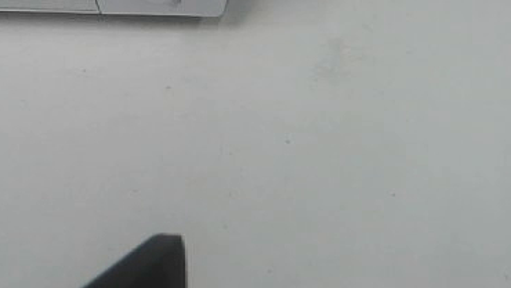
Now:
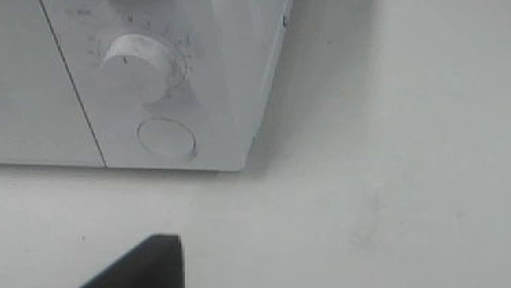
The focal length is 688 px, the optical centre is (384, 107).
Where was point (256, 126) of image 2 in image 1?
out of view
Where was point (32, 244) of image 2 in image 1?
[40, 76]
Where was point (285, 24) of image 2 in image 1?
out of view
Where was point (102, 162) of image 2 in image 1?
[98, 9]
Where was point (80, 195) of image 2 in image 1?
[79, 40]
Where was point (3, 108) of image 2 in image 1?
out of view
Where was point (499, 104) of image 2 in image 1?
out of view
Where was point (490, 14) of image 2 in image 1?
out of view
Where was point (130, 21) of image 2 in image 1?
out of view
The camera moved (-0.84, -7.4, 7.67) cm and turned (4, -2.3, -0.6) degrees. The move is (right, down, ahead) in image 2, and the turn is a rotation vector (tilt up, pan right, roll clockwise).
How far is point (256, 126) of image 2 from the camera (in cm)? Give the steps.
Match in image 1: out of view, so can't triangulate
Depth by eye: about 47.9 cm
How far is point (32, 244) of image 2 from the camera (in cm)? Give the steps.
Match in image 1: (40, 76)
Lens distortion: small
Corrected for the turn = (40, 76) rotated by (-4, 2.3, 0.6) degrees = (74, 121)
Disparity in y = 121 - 244 = -123 px
Pixels from centre = 121 - 107 = 14 px
Depth = (focal length * move down - pixels from centre * move ahead) / disparity = (688 * (-7.4) - 14 * 7.67) / (-123) = (-5091.2 - 107.38) / (-123) = -5198.58 / (-123) = 42.3 cm
